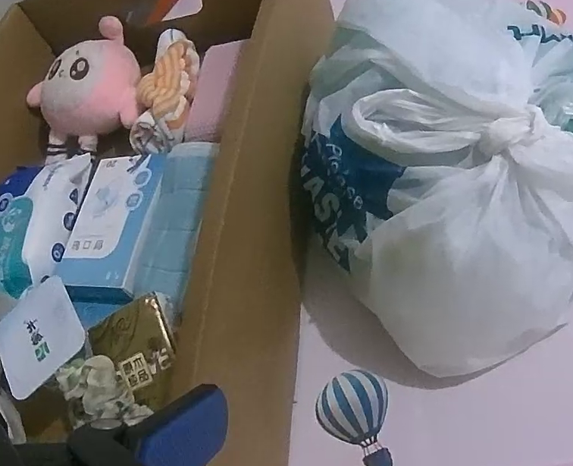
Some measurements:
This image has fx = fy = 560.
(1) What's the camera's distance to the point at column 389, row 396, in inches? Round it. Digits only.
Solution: 12
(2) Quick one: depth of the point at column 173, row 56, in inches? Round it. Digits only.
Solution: 18
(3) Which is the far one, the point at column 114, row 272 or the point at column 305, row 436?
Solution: point at column 114, row 272
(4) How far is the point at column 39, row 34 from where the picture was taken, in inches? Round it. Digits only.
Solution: 20
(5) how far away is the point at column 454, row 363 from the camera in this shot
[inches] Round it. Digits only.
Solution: 11
